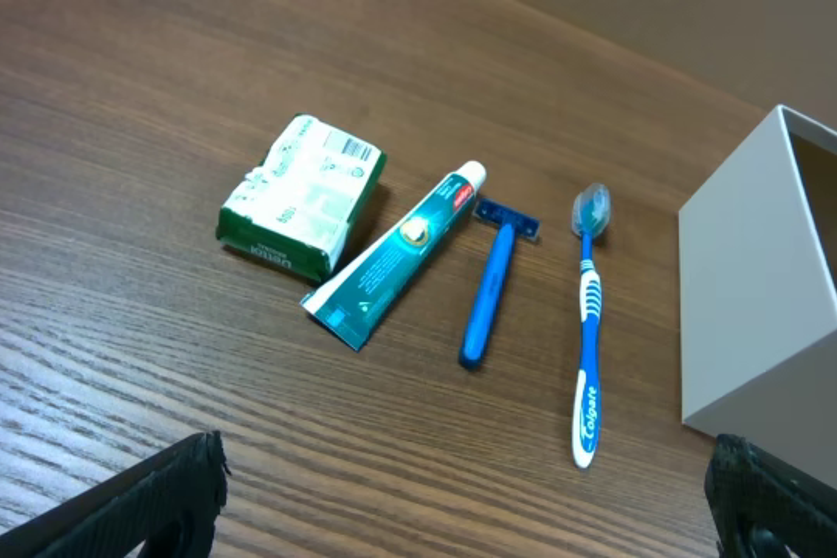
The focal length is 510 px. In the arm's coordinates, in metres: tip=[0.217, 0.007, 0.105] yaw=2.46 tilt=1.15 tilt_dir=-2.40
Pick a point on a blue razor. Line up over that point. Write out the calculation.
Blue razor: pixel (518, 225)
Spot straight below the gripper: below the image
Error right in the image ~ 0.069 m
Error up in the image ~ 0.187 m
Image right, in the arm's axes = (cos(yaw), sin(yaw)) = (cos(2.46), sin(2.46)) = (-0.777, 0.630)
Image up, in the arm's axes = (-sin(yaw), cos(yaw)) = (-0.630, -0.777)
Move = error right * image right + error up * image up = 0.069 * (-0.777, 0.630) + 0.187 * (-0.630, -0.777) = (-0.171, -0.102) m
Goal = tip + move = (0.217, 0.007) + (-0.171, -0.102) = (0.046, -0.095) m
Length of the move = sqrt((-0.171)**2 + (-0.102)**2) = 0.199 m
Lined up already (within 0.02 m)? 0.199 >= 0.02, so no
